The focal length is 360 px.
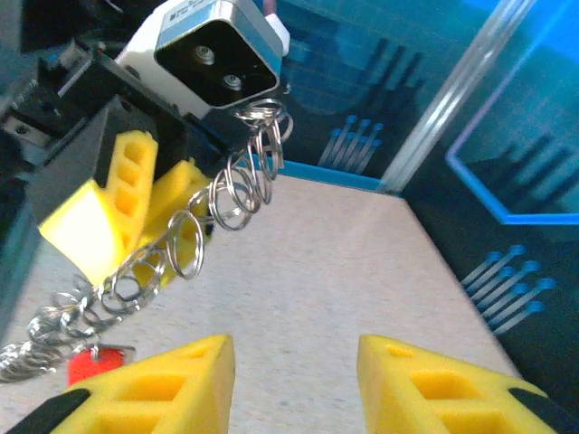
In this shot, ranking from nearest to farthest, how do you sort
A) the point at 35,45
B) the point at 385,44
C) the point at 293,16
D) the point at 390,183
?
the point at 35,45, the point at 293,16, the point at 385,44, the point at 390,183

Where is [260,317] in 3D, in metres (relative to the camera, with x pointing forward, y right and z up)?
(0.471, -0.041, -0.129)

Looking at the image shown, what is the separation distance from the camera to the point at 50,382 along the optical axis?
0.33m

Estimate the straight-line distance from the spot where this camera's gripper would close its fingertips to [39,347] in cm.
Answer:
10.8

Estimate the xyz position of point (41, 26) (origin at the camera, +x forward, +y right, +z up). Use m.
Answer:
(0.208, -0.148, 0.115)

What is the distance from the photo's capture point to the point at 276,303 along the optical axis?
500 millimetres

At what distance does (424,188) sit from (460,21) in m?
0.35

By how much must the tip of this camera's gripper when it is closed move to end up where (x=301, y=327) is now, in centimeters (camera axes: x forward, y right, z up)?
(39.1, 1.3, -11.2)

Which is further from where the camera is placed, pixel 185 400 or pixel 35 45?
pixel 35 45

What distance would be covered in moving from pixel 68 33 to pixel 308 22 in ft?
1.64

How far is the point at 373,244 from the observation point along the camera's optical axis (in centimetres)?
69.5

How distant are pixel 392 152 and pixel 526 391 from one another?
0.87 metres

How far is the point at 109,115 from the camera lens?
0.14 metres

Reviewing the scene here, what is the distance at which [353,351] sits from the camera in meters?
0.49

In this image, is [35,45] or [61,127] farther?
[35,45]

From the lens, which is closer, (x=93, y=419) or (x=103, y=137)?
(x=93, y=419)

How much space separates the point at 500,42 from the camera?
2.298ft

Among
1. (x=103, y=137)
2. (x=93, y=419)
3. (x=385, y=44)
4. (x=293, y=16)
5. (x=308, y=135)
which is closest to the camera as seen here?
(x=93, y=419)

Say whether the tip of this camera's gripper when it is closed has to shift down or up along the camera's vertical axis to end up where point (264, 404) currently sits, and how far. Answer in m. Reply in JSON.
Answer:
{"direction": "down", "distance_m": 0.169}

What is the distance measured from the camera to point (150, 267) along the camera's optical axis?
0.451 ft

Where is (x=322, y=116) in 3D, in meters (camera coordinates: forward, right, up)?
(0.771, 0.069, 0.228)

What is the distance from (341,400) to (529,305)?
0.39 m

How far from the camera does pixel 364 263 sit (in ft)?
2.10

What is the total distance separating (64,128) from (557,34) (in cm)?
78.5

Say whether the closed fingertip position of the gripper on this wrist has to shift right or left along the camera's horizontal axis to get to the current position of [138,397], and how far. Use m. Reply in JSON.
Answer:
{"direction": "left", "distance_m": 0.032}

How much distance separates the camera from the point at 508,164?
2.192ft

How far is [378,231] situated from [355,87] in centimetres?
30.6
